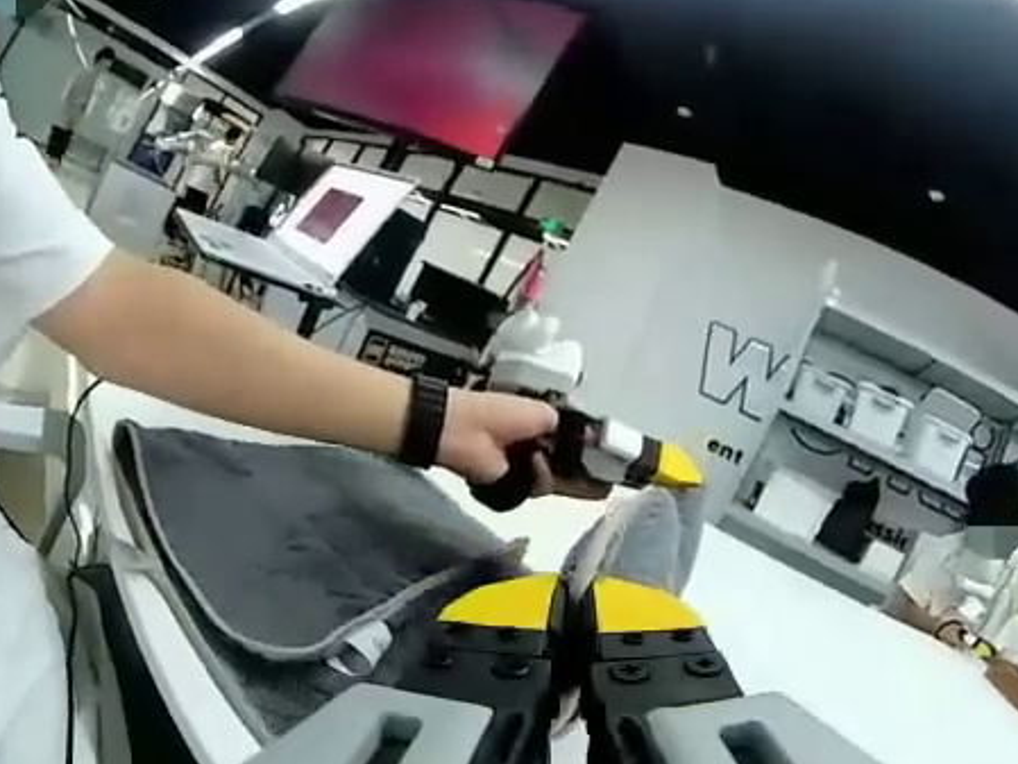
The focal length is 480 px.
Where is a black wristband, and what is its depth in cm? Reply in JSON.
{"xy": [429, 393], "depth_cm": 30.9}
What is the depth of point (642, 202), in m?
3.197
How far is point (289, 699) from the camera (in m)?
0.153
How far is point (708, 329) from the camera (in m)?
2.960
